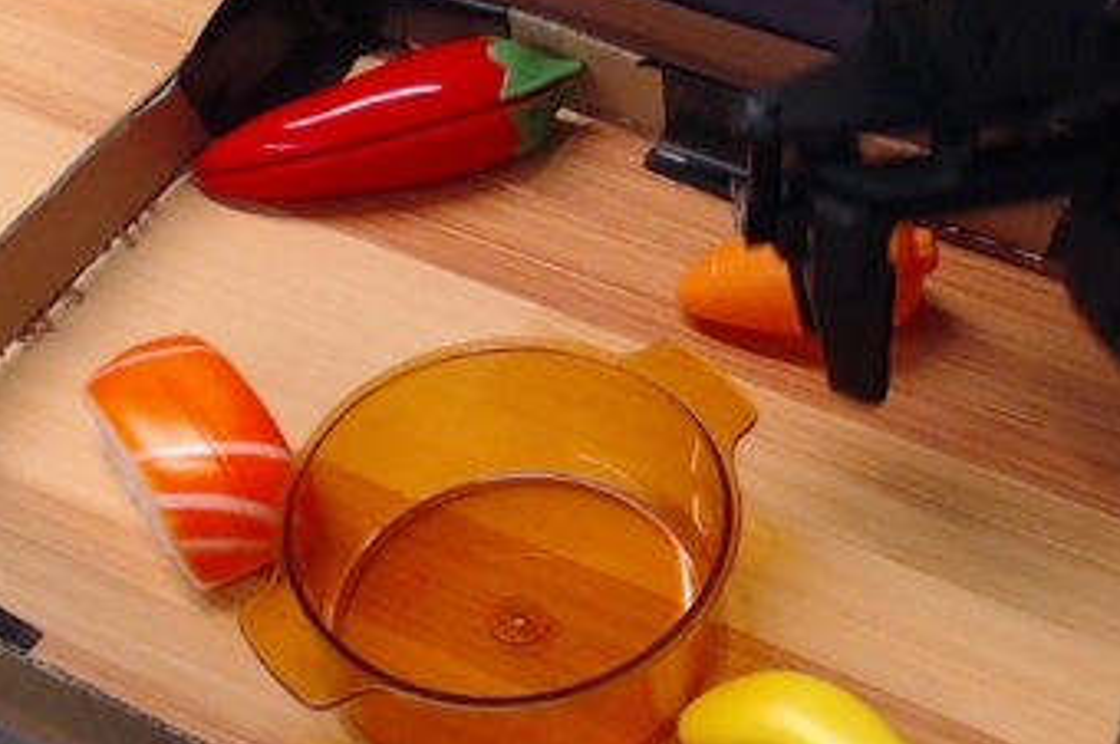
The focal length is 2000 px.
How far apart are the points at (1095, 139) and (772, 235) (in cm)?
6.7
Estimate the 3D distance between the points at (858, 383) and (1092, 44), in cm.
8.0
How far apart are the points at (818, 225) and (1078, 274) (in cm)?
8.1
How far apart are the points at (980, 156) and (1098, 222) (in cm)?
3.9
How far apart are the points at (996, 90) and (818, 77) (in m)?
0.03
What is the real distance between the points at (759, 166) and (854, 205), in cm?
1.9
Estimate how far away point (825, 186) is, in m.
0.37
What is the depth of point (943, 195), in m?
0.38
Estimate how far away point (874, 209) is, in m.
0.37
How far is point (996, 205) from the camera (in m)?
0.38
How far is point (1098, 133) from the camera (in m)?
0.39
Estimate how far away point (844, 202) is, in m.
0.36
